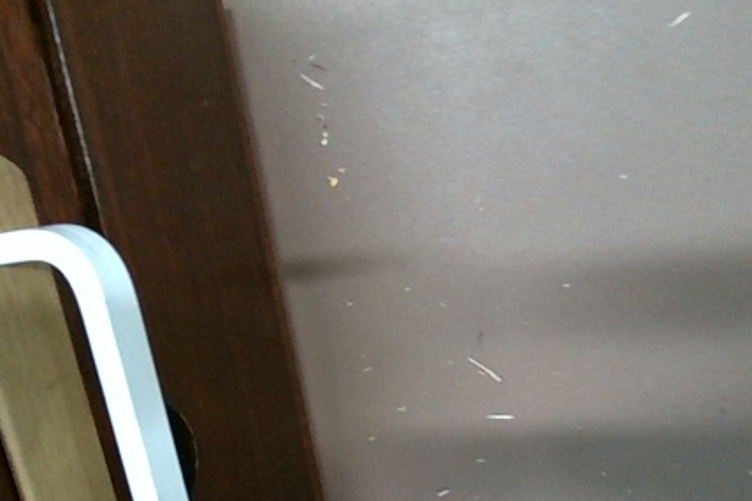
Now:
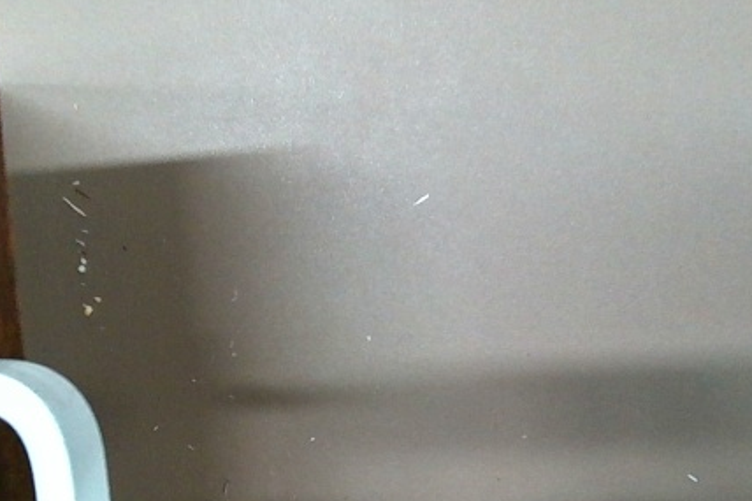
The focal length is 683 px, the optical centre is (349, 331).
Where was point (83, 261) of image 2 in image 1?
[325, 134]
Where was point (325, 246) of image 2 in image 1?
[573, 86]
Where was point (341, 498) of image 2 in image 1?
[598, 341]
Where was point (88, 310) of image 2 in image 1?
[334, 182]
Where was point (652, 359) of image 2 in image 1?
out of view
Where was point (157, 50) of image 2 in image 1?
out of view
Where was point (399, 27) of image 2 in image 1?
out of view
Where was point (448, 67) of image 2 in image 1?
out of view
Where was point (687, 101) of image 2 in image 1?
out of view
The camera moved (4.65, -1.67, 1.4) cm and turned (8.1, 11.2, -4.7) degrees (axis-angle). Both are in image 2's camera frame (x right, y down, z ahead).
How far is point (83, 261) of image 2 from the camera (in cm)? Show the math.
Match in image 1: (325, 134)
Lens distortion: small
Corrected for the turn = (325, 134) rotated by (-8.1, -11.2, 4.7) degrees = (204, 225)
Disparity in x = 204 − 83 = 121 px
Pixels from centre = 204 − 349 = -145 px
Depth = (focal length × move right − pixels from centre × move ahead) / disparity = (683 × 4.65 − (-145) × 1.4) / 121 = (3175.95 − (-203)) / 121 = 3378.95 / 121 = 27.9 cm
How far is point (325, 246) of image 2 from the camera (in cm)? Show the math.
Match in image 1: (573, 86)
Lens distortion: small
Corrected for the turn = (573, 86) rotated by (-8.1, -11.2, 4.7) degrees = (441, 211)
Disparity in x = 441 − 325 = 116 px
Pixels from centre = 441 − 349 = 92 px
Depth = (focal length × move right − pixels from centre × move ahead) / disparity = (683 × 4.65 − 92 × 1.4) / 116 = (3175.95 − 128.8) / 116 = 3047.15 / 116 = 26.3 cm
